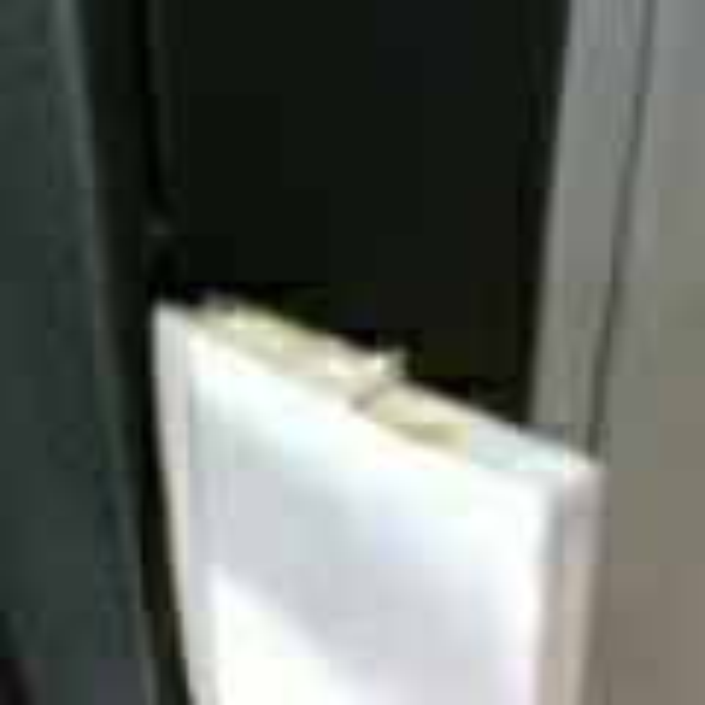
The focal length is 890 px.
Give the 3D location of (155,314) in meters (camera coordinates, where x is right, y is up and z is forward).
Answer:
(-0.018, 0.005, 0.071)

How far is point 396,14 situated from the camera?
0.238 feet

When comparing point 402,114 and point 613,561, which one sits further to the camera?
point 613,561

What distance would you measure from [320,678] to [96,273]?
0.035 metres

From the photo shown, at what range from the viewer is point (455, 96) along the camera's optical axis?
7.8 cm

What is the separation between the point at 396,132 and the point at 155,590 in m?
0.046

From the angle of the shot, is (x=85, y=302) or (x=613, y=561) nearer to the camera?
(x=85, y=302)

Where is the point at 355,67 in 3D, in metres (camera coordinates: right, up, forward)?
(-0.002, 0.025, 0.072)

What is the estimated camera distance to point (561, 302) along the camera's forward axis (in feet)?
0.312

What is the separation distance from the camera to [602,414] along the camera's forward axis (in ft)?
0.347

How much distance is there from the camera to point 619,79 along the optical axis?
0.087m

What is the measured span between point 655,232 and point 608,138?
13 mm

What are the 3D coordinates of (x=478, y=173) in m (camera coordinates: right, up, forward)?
(0.009, 0.019, 0.083)

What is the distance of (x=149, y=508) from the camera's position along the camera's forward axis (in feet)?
0.255

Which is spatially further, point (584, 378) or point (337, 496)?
point (584, 378)

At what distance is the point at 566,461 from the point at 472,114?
4.5 centimetres

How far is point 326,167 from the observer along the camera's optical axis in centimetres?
7.4

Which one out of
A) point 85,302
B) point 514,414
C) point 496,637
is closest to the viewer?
point 496,637

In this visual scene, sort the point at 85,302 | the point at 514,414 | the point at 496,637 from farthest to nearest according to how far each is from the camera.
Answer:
the point at 514,414, the point at 85,302, the point at 496,637

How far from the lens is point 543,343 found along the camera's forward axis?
3.77 inches

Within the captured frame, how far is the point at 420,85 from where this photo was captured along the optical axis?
0.076 m

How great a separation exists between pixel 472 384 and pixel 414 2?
0.037 m
